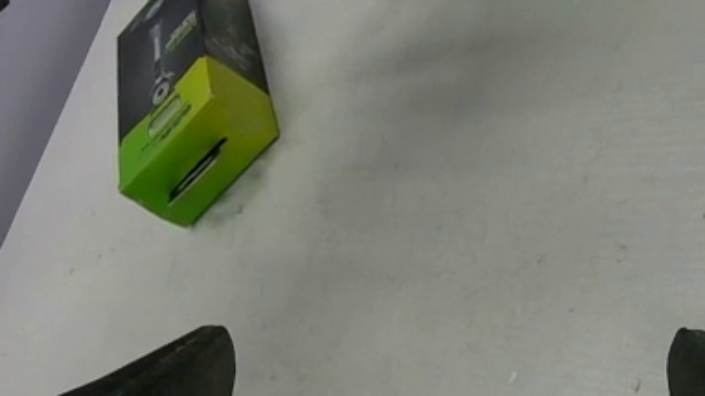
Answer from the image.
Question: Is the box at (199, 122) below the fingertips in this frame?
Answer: Nope

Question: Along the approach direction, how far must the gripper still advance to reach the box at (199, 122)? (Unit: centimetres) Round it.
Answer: 26 centimetres

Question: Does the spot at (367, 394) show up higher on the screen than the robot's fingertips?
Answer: Nope

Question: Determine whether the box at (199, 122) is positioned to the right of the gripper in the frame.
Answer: Nope

